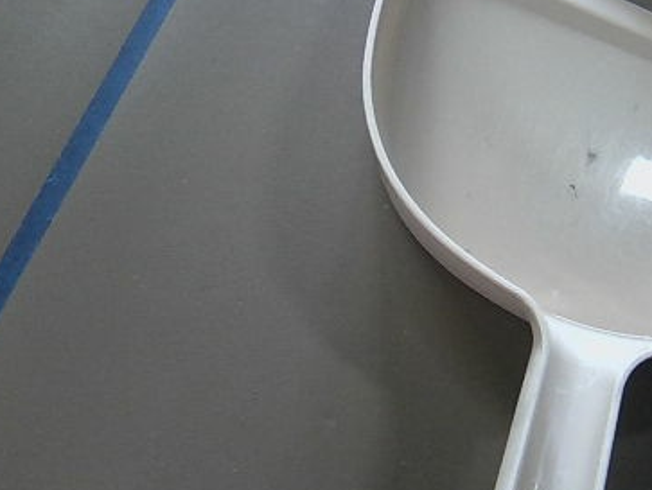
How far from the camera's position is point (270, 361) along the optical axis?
1.056 ft

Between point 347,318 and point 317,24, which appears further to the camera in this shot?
point 317,24

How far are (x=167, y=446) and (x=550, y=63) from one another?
222 mm

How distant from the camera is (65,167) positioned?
33.5cm

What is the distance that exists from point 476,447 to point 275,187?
5.04 inches

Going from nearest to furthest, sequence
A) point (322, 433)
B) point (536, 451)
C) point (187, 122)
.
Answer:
point (536, 451) < point (322, 433) < point (187, 122)

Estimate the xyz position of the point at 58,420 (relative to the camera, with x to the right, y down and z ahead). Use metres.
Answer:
(-0.097, 0.064, 0.313)

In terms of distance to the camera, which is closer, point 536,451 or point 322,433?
point 536,451

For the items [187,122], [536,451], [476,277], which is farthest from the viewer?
[187,122]

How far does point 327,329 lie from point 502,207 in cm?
8.7

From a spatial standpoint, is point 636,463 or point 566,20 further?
point 566,20

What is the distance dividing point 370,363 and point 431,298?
3.5 cm

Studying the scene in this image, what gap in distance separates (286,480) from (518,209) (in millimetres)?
140

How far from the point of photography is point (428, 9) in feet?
1.176

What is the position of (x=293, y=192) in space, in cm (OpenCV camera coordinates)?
(-1.3, -2.1, 33.8)

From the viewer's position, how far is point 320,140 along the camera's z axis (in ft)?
1.126

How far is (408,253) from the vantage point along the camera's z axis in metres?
0.334

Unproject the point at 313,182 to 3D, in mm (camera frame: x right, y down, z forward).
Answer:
(-5, -26, 339)

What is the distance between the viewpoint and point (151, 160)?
33.8 cm

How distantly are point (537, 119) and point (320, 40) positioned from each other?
9.9cm

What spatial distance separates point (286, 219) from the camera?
0.335 metres

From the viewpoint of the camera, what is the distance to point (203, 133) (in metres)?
0.342

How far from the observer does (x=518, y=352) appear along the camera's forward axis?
0.327 meters
